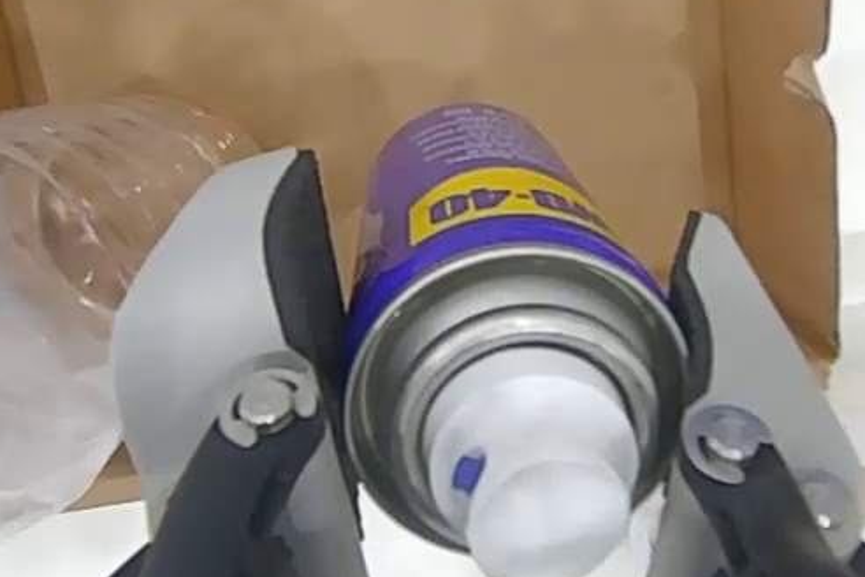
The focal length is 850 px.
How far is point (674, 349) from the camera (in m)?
0.111
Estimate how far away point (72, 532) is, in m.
0.272
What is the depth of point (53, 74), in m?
0.235
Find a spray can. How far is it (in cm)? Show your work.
Pixel: (516, 357)
Edges: (351, 326), (685, 375)
Size in pixels = √((685 − 351)² + (375 − 326)²) = 338 px
Actual size ≈ 4.4 cm
Distance from the camera = focal length × actual size / size in pixels = 850 × 4.4 / 338 = 11.1 cm
